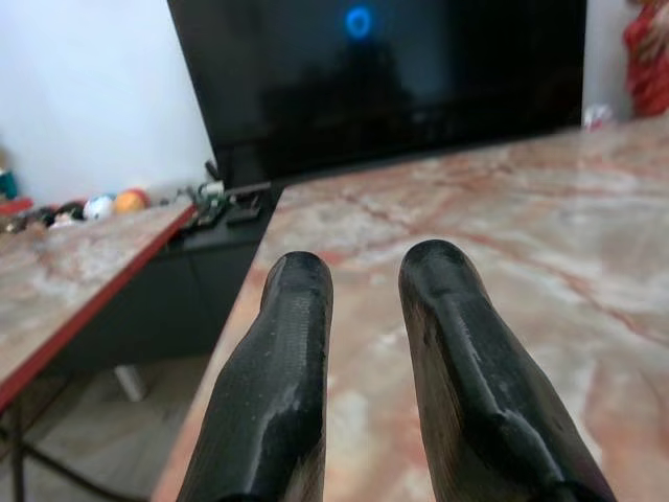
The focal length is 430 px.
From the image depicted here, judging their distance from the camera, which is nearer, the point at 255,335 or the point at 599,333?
the point at 255,335

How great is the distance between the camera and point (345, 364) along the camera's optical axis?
31.1 centimetres

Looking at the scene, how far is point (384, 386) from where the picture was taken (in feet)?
0.929

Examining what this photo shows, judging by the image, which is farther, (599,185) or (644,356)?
(599,185)

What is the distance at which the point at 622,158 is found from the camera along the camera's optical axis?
604 millimetres

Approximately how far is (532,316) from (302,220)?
0.383 meters

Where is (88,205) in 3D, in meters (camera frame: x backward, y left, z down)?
(-1.371, 0.816, -0.144)

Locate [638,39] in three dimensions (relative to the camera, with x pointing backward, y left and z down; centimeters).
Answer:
(-106.1, -75.9, -53.2)

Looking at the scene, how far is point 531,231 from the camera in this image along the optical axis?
0.449m

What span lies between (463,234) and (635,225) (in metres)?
0.165

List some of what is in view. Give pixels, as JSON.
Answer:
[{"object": "black screen", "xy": [376, 73]}]

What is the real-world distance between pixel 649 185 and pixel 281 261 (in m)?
0.554

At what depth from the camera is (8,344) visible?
1.418 feet

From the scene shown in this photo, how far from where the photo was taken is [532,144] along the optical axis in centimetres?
76.6

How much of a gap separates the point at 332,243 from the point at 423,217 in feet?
0.406

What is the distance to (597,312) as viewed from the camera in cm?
30.9

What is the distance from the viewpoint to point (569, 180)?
565 millimetres

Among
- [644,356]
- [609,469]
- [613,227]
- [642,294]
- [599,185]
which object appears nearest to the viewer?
[609,469]
